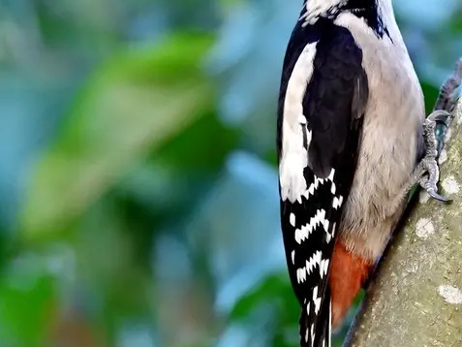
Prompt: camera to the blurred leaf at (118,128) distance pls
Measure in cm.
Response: Estimated at 100.7 cm.

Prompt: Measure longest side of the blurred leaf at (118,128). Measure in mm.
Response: I'd say 180 mm.

